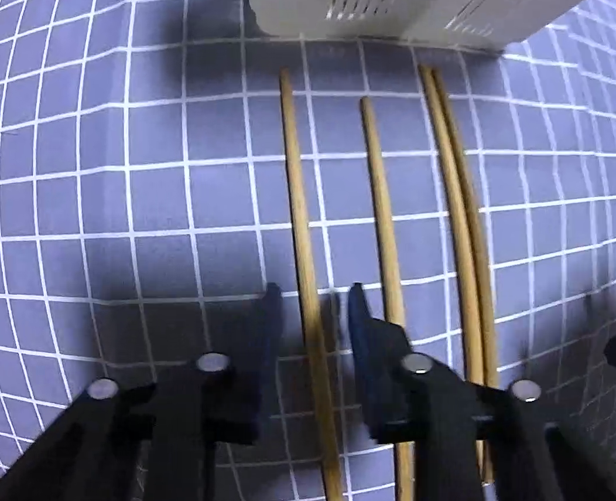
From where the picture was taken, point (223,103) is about 13.6 cm away.
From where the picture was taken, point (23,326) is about 12.9 cm away.
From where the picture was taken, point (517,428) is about 5.7 cm away.
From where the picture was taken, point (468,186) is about 14.9 cm away.
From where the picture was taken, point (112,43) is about 12.7 cm away.
